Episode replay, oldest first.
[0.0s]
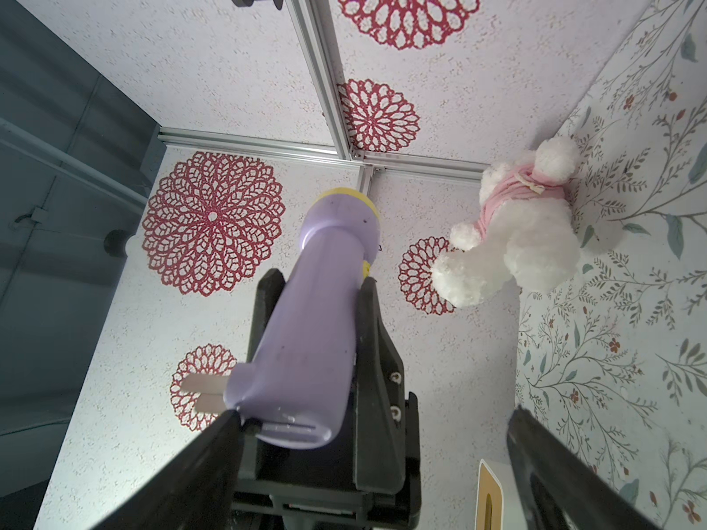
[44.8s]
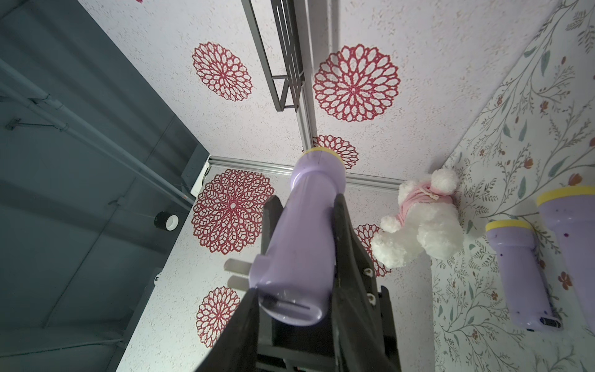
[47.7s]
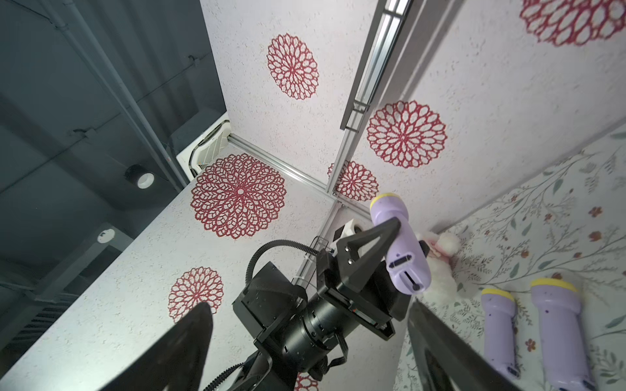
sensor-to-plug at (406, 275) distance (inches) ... 7.3
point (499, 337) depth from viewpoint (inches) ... 13.9
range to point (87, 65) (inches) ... 59.5
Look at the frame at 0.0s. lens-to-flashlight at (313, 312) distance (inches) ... 4.4
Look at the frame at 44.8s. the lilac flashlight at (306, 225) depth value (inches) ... 4.4
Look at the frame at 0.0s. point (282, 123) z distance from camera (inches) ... 27.5
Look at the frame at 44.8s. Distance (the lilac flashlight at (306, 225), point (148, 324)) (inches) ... 37.1
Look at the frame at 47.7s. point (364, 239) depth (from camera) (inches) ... 9.4
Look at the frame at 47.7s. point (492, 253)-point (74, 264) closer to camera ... point (492, 253)
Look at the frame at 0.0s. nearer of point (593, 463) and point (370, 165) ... point (593, 463)
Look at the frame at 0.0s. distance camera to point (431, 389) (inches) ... 24.3
